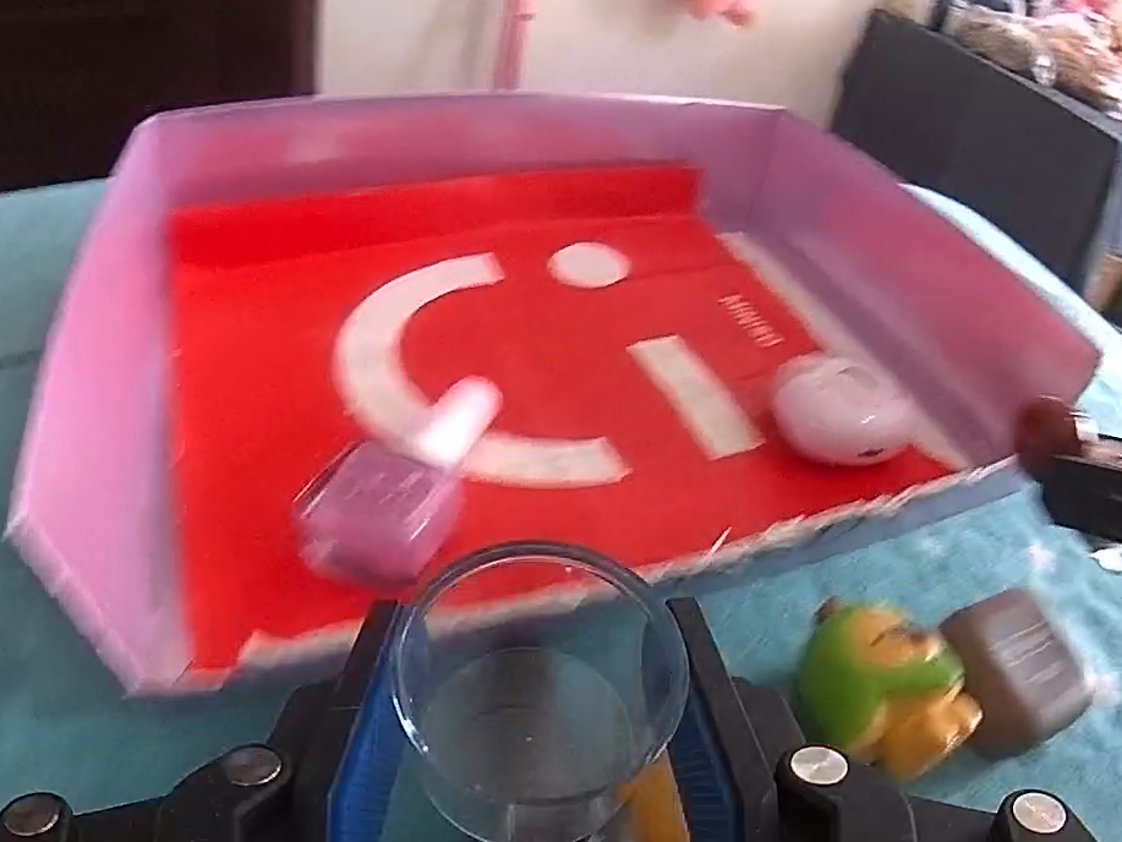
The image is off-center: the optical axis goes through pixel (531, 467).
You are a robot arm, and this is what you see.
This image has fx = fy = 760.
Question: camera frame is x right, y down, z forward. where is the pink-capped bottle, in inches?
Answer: (-1.5, 0.9, 7.2)

